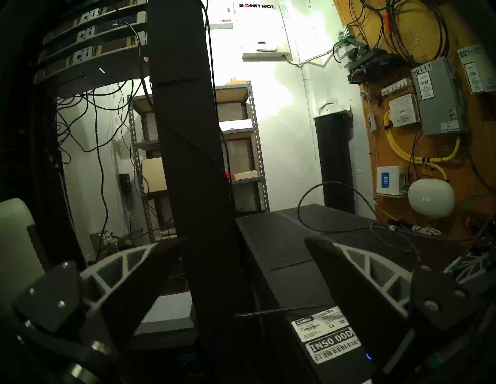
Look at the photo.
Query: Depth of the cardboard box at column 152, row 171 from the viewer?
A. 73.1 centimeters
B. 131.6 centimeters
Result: B
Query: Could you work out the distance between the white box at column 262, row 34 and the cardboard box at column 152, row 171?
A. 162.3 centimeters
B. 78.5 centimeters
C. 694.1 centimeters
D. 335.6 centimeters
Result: A
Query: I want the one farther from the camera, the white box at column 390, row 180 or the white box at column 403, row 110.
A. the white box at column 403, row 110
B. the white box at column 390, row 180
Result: B
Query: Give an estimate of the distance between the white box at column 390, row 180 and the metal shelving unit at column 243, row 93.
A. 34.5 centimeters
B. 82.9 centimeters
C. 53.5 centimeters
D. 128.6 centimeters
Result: D
